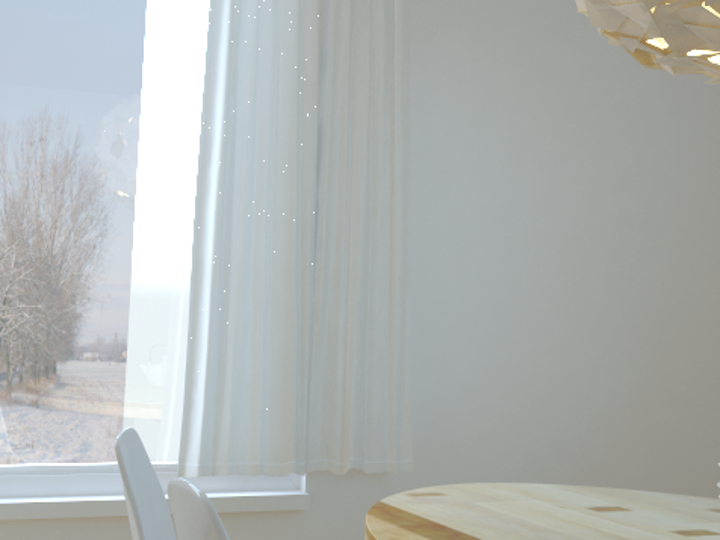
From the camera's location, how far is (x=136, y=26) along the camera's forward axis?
14.5 feet

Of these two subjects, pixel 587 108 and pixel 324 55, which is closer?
pixel 324 55

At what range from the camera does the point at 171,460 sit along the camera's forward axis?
445 centimetres

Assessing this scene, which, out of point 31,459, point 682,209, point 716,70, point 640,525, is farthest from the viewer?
point 682,209

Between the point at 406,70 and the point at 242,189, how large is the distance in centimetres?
73

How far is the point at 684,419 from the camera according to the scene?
199 inches

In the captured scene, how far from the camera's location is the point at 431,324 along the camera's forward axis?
469 centimetres

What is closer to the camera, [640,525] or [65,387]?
[640,525]

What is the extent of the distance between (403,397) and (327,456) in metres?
0.33

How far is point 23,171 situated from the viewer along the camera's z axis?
14.1 feet

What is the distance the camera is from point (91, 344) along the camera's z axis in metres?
4.36

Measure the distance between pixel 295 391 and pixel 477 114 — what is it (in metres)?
1.20

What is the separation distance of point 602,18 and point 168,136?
2334mm

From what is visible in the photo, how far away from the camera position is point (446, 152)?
15.5ft

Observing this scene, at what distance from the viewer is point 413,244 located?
467cm

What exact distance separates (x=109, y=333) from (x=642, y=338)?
1955 millimetres

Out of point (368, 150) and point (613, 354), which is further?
point (613, 354)

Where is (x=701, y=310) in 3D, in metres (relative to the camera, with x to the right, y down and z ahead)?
(1.31, 0.16, 5.09)

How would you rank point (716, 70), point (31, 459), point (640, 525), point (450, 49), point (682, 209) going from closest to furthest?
1. point (716, 70)
2. point (640, 525)
3. point (31, 459)
4. point (450, 49)
5. point (682, 209)

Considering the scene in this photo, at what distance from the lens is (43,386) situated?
4307mm

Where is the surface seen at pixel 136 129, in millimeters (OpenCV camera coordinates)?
(-731, -463, 4420)

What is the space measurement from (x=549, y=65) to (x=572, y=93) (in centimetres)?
14

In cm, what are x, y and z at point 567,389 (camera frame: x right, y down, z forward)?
(76, 43, 488)
